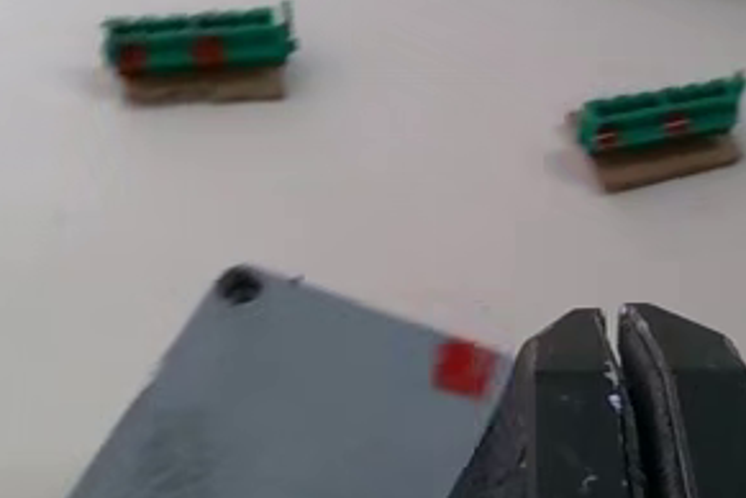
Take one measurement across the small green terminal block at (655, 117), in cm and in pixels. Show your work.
True size ~ 4.6 cm
Opposite edges: (578, 131), (740, 103)
Apparent size = sqrt((740 - 578)**2 + (131 - 103)**2) = 164 px
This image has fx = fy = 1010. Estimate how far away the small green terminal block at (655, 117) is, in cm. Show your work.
Distance = focal length * true size / apparent size = 1010 * 4.6 / 164 = 28.3 cm
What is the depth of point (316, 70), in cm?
27.8
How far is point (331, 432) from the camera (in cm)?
14.7
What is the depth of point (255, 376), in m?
0.151
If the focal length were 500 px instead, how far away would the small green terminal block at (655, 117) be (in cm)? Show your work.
Distance = focal length * true size / apparent size = 500 * 4.6 / 164 = 14.0 cm
